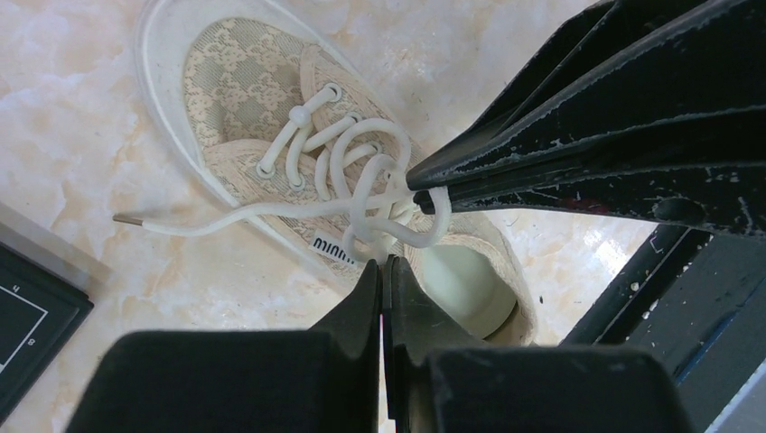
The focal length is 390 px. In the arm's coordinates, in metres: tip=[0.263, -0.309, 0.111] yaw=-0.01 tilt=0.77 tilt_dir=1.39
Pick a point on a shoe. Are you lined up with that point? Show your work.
Shoe: at (244, 90)
Where the gripper would land if lowered straight down: (363, 230)
Gap right in the image ≈ -0.061 m
Gap up in the image ≈ 0.074 m
Image right, in the arm's axes = (cos(yaw), sin(yaw)) = (cos(-0.01), sin(-0.01)) = (1.000, -0.010)
Image up, in the arm's axes = (-sin(yaw), cos(yaw)) = (0.010, 1.000)
Move = gap right × image right + gap up × image up = -0.061 × (1.000, -0.010) + 0.074 × (0.010, 1.000) = (-0.060, 0.075) m
New position = tip + move = (0.263, -0.309) + (-0.060, 0.075) = (0.203, -0.234) m
Distance to move = √((-0.060)² + 0.075²) = 0.096 m
Lined up (within 0.02 m)? 0.096 ≥ 0.02, so no
